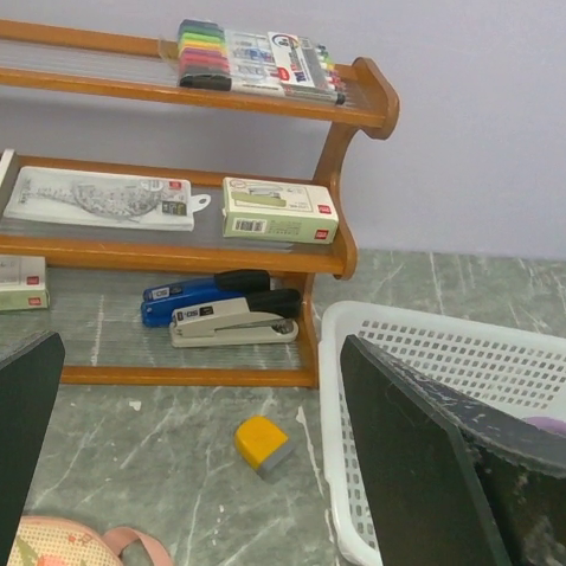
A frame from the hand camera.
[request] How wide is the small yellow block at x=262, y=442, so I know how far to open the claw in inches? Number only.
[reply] 2.0
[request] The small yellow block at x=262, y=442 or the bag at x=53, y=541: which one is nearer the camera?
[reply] bag
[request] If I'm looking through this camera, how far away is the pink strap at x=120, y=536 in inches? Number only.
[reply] 17.1
